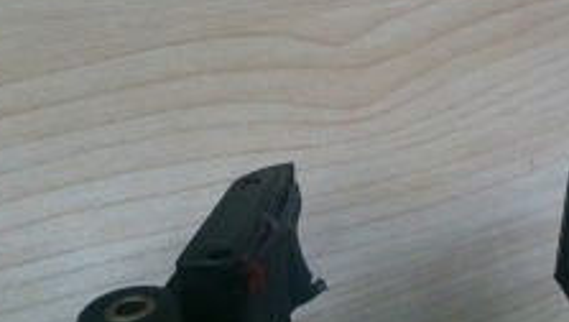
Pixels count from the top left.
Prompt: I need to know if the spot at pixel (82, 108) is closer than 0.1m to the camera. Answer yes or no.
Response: no

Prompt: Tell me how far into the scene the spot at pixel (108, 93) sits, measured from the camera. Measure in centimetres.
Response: approx. 16.6cm

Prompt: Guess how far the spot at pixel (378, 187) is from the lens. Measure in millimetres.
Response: approx. 142mm

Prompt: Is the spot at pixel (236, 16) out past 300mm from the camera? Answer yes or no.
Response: no

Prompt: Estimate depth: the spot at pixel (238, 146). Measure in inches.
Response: approx. 6.0in

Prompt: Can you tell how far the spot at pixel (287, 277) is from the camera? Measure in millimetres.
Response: approx. 86mm

